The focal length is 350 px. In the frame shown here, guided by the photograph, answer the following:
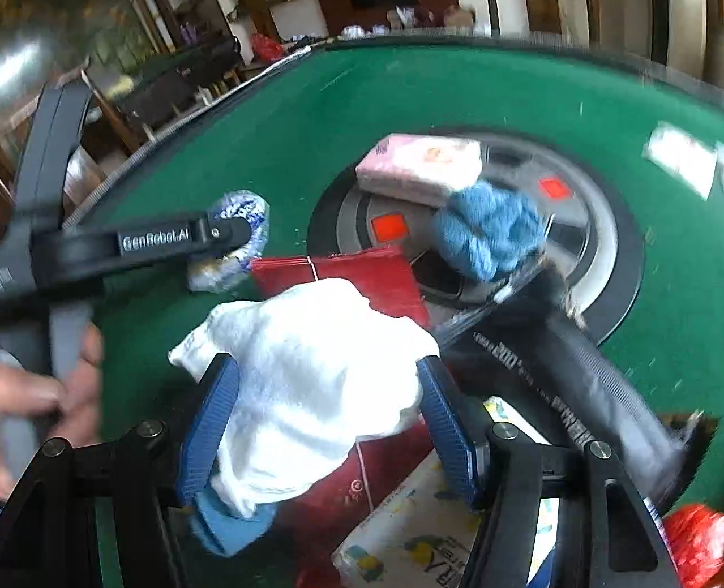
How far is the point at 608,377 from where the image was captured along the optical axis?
0.098m

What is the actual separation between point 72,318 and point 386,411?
13.4 centimetres

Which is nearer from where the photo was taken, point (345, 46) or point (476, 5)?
point (345, 46)

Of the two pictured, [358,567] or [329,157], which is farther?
[329,157]

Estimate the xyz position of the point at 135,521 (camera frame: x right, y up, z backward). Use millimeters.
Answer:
(-39, -42, -43)

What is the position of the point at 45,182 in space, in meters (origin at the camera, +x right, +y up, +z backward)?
(-0.124, 0.043, -0.090)

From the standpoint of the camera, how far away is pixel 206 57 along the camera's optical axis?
1.446 meters

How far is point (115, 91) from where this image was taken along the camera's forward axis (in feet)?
3.952

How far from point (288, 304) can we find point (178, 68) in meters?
1.899

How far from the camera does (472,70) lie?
1.198 ft

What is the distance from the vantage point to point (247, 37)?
238.8 cm

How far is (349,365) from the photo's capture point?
0.100 meters

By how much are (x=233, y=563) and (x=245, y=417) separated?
83 mm

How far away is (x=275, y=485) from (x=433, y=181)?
17.8cm

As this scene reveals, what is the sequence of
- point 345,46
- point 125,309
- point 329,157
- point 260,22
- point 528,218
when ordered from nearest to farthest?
point 528,218
point 125,309
point 329,157
point 345,46
point 260,22

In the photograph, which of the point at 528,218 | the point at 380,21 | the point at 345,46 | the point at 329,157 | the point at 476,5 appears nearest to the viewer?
the point at 528,218

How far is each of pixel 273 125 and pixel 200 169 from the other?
10.0cm

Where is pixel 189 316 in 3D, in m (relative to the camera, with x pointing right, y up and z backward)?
(-0.110, -0.015, -0.206)

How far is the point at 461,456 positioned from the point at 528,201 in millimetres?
131

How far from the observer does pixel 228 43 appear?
4.950ft

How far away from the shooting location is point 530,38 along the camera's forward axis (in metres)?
0.401

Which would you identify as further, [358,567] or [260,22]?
[260,22]

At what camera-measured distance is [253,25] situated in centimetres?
227.4
